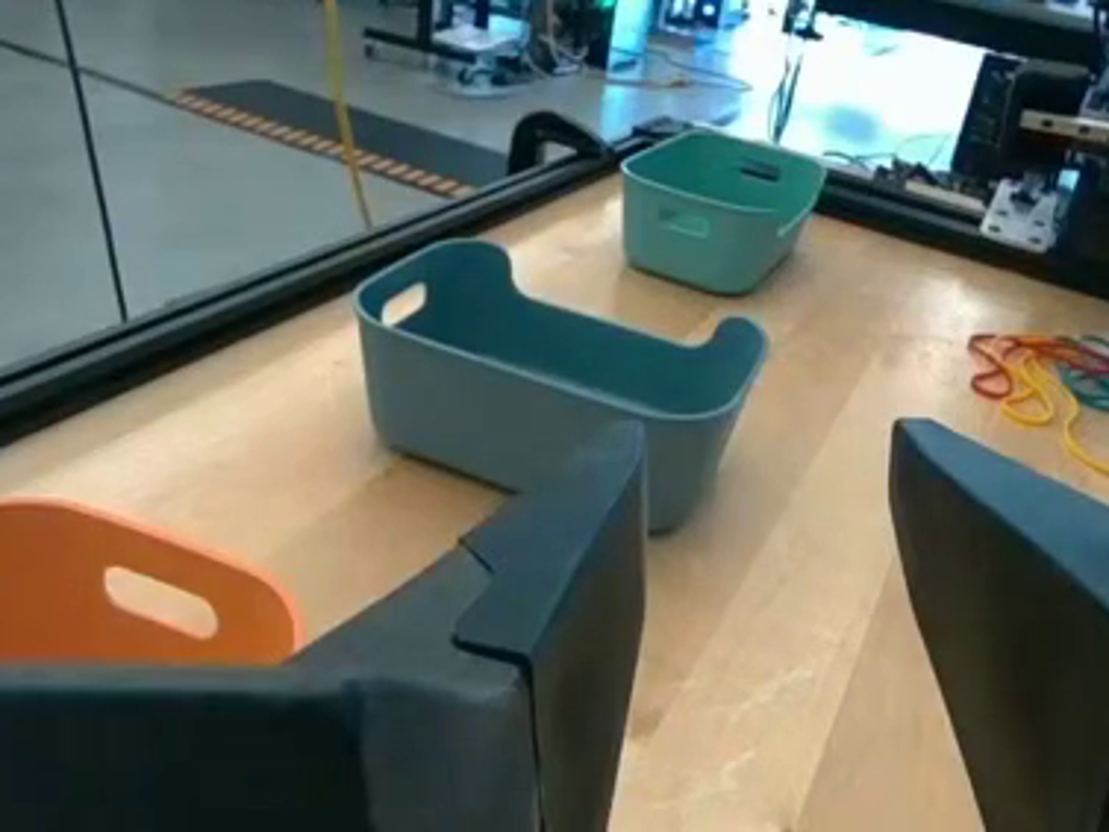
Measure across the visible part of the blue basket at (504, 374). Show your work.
True size ~ 13.9 cm
Edges: (359, 325), (729, 435)
Size in the image = sqrt((729 - 359)**2 + (435 - 325)**2) = 386 px
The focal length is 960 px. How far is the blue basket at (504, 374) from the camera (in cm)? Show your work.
Distance from the camera = focal length * true size / size in the image = 960 * 13.9 / 386 = 34.6 cm
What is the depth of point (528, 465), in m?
0.348
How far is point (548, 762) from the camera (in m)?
0.063
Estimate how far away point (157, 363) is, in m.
0.398
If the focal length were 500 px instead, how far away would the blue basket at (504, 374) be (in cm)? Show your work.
Distance from the camera = focal length * true size / size in the image = 500 * 13.9 / 386 = 18.0 cm
